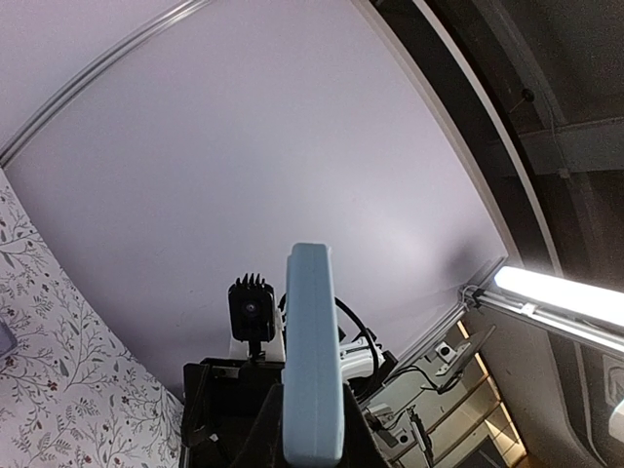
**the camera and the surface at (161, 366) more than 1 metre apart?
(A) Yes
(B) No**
(B)

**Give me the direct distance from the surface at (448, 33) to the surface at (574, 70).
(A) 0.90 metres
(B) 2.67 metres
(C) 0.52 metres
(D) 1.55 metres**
(A)

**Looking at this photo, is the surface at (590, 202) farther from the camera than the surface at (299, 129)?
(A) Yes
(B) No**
(A)

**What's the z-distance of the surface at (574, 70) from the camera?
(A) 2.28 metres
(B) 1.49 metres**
(B)

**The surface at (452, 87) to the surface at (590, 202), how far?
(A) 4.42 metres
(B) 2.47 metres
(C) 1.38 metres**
(C)

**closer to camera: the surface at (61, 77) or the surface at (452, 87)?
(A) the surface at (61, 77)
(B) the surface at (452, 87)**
(A)

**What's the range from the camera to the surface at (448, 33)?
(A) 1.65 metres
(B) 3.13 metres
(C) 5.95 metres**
(A)

